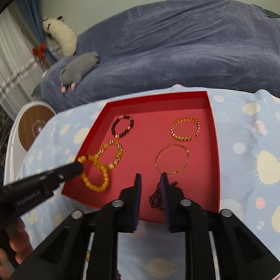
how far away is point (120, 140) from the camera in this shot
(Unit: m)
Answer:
0.293 m.
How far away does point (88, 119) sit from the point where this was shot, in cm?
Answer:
41.5 cm, roughly.
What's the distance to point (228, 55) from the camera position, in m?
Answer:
About 0.541 m.
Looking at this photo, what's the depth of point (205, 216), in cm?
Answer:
Roughly 6.0 cm from the viewpoint.
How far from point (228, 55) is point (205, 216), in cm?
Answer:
Estimated: 87.0 cm.
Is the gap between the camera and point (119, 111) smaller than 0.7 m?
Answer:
Yes
